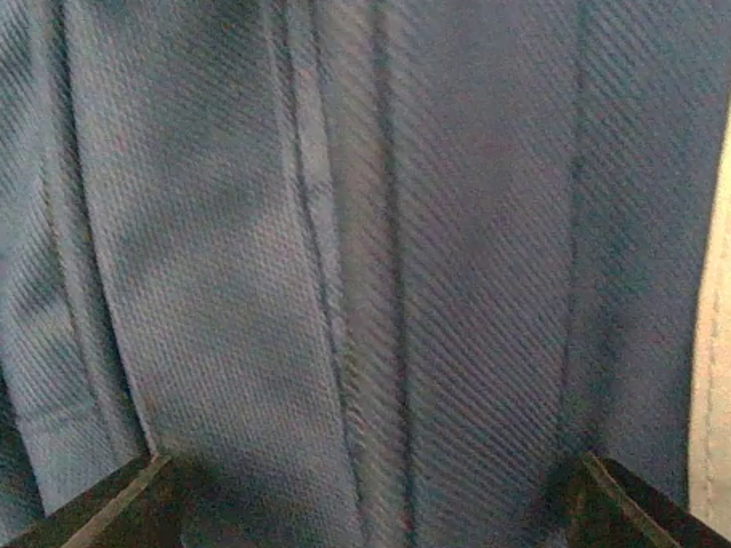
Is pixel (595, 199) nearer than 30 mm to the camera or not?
no
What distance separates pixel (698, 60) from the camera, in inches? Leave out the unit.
3
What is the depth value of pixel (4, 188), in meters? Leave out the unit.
0.11
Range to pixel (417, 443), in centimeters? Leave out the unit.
8
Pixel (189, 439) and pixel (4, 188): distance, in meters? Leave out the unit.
0.05
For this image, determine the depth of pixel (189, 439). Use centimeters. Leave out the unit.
10
